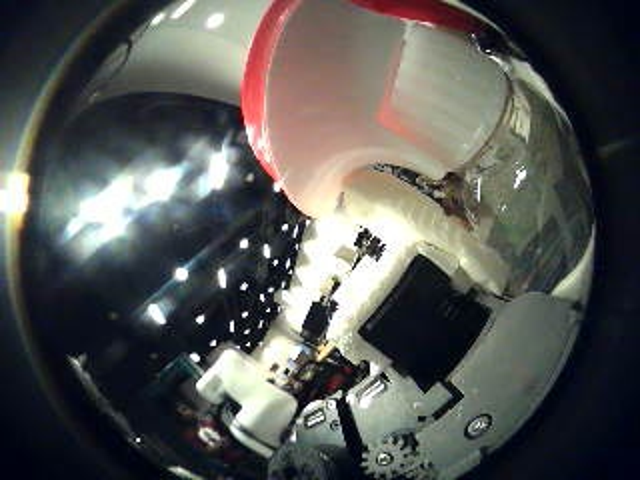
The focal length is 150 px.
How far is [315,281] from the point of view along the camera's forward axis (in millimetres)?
6287

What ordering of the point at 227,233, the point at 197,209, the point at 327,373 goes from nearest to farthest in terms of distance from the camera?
the point at 327,373 < the point at 197,209 < the point at 227,233

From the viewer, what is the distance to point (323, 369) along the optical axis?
1354mm

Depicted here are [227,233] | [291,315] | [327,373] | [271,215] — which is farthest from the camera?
[291,315]

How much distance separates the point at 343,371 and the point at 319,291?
482.5cm

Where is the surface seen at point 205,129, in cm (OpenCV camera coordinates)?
(-200.4, -190.0, 188.1)

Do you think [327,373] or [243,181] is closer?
[327,373]

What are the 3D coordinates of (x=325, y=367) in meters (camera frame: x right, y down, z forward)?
(0.064, 1.448, 1.369)

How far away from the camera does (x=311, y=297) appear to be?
6360 millimetres

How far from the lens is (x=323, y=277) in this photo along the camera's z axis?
6120mm

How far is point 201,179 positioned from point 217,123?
1.095 meters

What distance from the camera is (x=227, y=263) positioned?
3.610m

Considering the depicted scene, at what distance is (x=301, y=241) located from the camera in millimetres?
6501

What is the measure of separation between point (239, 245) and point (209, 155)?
2.330 m

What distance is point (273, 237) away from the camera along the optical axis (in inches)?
189.86

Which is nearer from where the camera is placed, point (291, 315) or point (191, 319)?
point (191, 319)

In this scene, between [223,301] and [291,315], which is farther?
[291,315]

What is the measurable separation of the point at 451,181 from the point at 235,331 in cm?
688.9

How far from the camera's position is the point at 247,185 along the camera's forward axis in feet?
10.725

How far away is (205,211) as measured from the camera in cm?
263.2

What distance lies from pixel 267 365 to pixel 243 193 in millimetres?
6300

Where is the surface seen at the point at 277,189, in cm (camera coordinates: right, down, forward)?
(-119.6, -136.4, 413.0)

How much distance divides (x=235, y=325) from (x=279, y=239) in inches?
141.85
